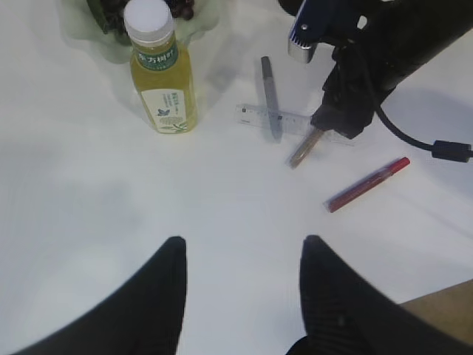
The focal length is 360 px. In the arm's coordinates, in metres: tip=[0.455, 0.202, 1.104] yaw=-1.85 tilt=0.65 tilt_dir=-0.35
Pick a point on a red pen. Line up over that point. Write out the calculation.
Red pen: pixel (369, 186)
Spot straight below the gripper: (223, 268)
Error right in the picture ~ 0.188 m
Error up in the picture ~ 0.106 m
Picture right, in the arm's axes = (cos(yaw), sin(yaw)) = (cos(-1.85), sin(-1.85)) = (-0.276, -0.961)
Picture up, in the arm's axes = (-sin(yaw), cos(yaw)) = (0.961, -0.276)
Move = error right * picture right + error up * picture up = 0.188 * (-0.276, -0.961) + 0.106 * (0.961, -0.276) = (0.050, -0.210) m
Target = tip + move = (0.455, 0.202) + (0.050, -0.210) = (0.505, -0.008) m
Length of the move = sqrt(0.050**2 + (-0.210)**2) = 0.216 m
Already lined up (within 0.02 m)? 0.216 >= 0.02, so no
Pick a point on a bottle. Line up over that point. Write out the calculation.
Bottle: pixel (163, 74)
Spot straight below the gripper: (223, 268)
Error right in the picture ~ -0.065 m
Error up in the picture ~ 0.182 m
Picture right, in the arm's axes = (cos(yaw), sin(yaw)) = (cos(-1.85), sin(-1.85)) = (-0.276, -0.961)
Picture up, in the arm's axes = (-sin(yaw), cos(yaw)) = (0.961, -0.276)
Move = error right * picture right + error up * picture up = -0.065 * (-0.276, -0.961) + 0.182 * (0.961, -0.276) = (0.193, 0.012) m
Target = tip + move = (0.455, 0.202) + (0.193, 0.012) = (0.648, 0.214) m
Length of the move = sqrt(0.193**2 + 0.012**2) = 0.193 m
Already lined up (within 0.02 m)? 0.193 >= 0.02, so no
